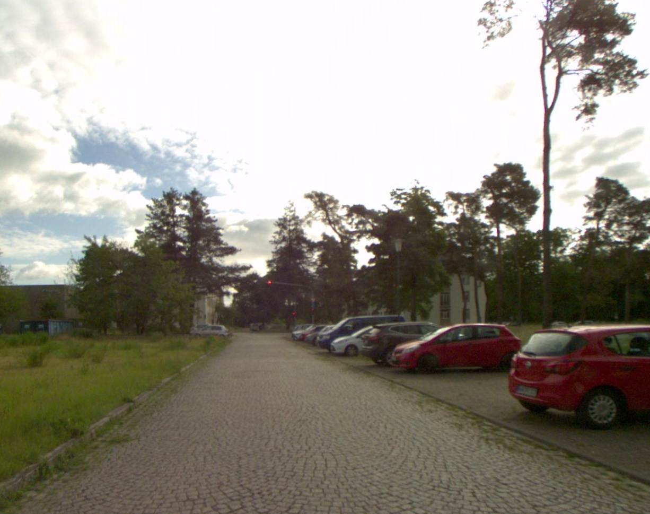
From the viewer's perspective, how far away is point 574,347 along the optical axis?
745cm

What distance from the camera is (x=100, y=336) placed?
121 feet

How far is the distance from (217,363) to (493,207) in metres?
41.0

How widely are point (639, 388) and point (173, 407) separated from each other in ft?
25.1

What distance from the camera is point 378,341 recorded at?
1736 centimetres

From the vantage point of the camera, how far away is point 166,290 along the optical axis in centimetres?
4397

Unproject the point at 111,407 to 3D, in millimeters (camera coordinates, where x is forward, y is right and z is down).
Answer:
(8126, -3962, 2741)

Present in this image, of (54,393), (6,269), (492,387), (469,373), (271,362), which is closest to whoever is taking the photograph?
(54,393)

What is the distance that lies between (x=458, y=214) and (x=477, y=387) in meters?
70.0

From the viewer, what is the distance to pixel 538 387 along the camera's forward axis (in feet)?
25.5

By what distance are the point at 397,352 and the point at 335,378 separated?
2.18 meters

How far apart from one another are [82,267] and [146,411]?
1570 inches

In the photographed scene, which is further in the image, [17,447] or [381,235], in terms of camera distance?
[381,235]

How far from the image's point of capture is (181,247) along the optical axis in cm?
6300

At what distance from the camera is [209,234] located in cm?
6647

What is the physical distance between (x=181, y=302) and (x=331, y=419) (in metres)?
40.6

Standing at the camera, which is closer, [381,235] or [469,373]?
[469,373]

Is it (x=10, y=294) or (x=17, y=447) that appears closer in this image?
(x=17, y=447)

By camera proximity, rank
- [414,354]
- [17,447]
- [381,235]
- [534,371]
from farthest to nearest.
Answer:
[381,235] → [414,354] → [534,371] → [17,447]

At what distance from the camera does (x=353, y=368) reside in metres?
18.5

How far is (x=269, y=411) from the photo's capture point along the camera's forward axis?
8.88m

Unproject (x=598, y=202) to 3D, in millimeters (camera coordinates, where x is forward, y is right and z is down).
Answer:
(79985, 38937, -7134)

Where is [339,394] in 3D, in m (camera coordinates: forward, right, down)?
(11.13, 0.29, 3.21)
